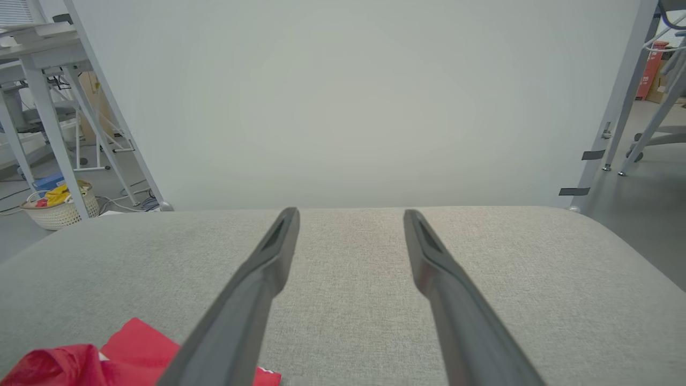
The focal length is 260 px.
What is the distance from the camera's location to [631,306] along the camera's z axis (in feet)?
0.877

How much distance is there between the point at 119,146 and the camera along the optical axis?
8.073 ft

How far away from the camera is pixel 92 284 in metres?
0.365

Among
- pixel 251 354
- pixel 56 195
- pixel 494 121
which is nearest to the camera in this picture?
pixel 251 354

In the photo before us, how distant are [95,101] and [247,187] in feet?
8.779

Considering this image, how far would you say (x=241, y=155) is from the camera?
71.8 cm

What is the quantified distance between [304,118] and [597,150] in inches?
26.13

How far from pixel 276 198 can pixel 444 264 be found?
2.381ft

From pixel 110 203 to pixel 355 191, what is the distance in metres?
1.602

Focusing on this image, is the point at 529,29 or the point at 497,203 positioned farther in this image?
the point at 497,203

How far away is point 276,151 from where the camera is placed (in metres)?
0.692

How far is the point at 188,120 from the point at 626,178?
2.098 metres

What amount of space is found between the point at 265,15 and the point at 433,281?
2.062 ft

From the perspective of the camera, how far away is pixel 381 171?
2.191ft

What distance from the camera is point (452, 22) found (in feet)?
1.591

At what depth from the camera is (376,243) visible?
0.389 m

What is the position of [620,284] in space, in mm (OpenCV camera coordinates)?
(331, 110, 294)

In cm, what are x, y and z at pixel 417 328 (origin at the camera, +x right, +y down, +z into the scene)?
(7.8, 14.0, 26.6)

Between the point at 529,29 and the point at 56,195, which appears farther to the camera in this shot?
the point at 56,195

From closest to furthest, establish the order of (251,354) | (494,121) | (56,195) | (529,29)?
(251,354)
(529,29)
(494,121)
(56,195)

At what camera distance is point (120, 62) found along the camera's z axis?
642mm

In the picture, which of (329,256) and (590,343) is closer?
(590,343)

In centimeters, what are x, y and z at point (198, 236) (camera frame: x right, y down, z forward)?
(-24.6, 7.7, 44.7)
